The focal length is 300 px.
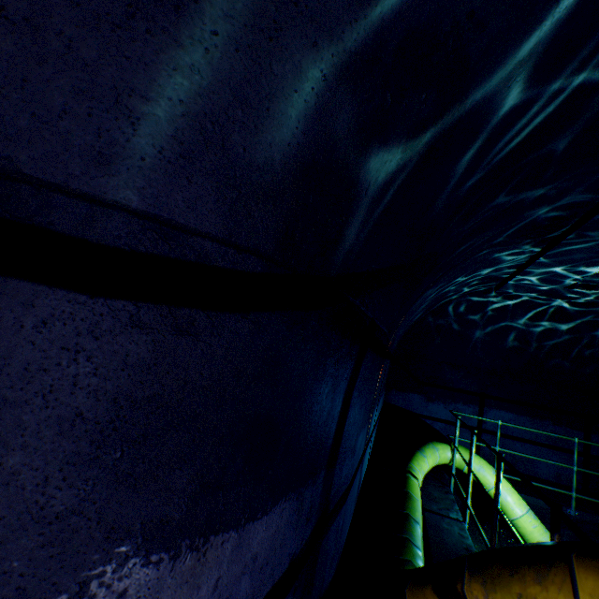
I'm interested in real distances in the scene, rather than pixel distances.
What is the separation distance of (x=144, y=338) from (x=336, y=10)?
100 centimetres

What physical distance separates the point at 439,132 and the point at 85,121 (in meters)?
1.23

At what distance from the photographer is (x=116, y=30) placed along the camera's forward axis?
0.65 meters

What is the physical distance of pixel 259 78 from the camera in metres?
0.78

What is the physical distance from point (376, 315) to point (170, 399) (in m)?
1.49

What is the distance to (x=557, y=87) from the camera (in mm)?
1445

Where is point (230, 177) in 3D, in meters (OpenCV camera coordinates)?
(-0.19, -0.34, 0.83)

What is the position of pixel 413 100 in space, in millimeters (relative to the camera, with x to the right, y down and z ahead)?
(395, -690, 1039)

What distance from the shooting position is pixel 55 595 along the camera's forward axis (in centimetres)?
73

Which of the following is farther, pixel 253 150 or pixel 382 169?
pixel 382 169

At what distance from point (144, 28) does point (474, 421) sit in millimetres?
8903

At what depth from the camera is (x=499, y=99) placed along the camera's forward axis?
1314 millimetres

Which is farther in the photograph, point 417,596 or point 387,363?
point 387,363

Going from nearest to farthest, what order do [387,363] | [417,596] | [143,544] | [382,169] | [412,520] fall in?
[143,544] → [382,169] → [417,596] → [412,520] → [387,363]

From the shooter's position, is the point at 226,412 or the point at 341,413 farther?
the point at 341,413

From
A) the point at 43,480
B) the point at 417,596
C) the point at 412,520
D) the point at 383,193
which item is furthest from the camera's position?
the point at 412,520

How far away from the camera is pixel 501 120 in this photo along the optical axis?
144cm

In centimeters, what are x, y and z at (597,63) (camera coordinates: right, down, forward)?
(140, -111, 141)

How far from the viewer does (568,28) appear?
1.18m

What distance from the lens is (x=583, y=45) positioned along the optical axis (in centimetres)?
128

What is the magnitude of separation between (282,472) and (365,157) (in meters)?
1.23

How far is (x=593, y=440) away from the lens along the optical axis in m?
6.59

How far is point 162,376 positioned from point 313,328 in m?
0.57
